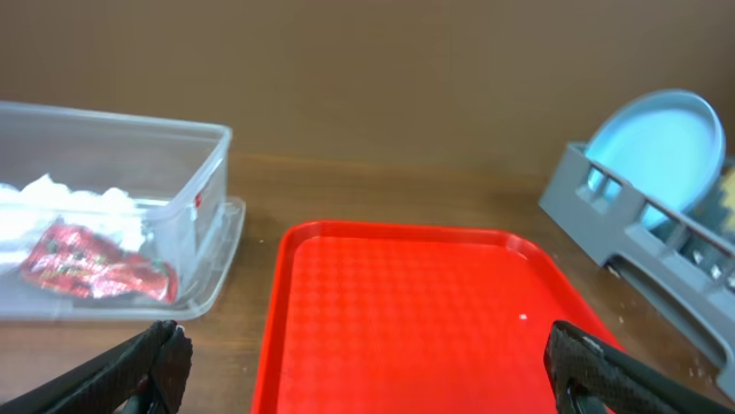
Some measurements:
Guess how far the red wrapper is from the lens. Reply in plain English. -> Roughly 28.4 centimetres.
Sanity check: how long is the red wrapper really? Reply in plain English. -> My estimate is 12.1 centimetres.
